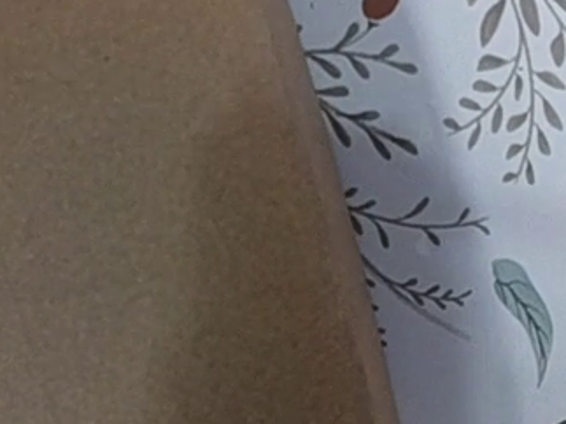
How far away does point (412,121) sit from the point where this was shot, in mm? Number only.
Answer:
103
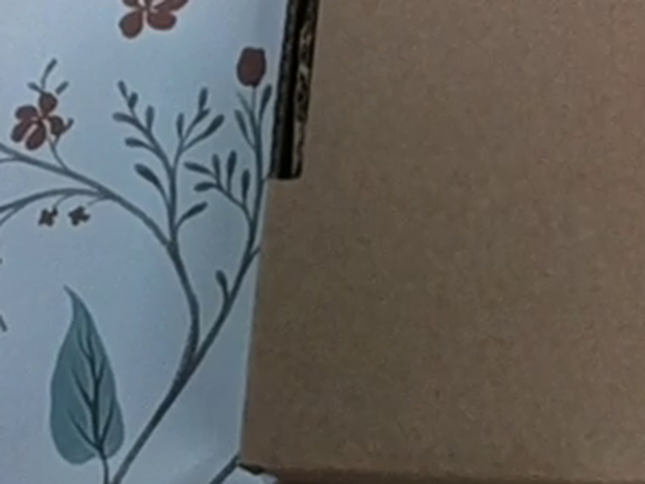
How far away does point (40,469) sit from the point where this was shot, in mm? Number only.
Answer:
123
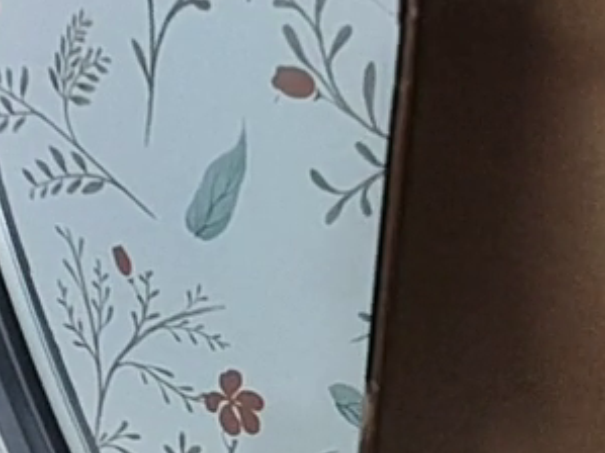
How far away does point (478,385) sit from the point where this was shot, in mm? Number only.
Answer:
120
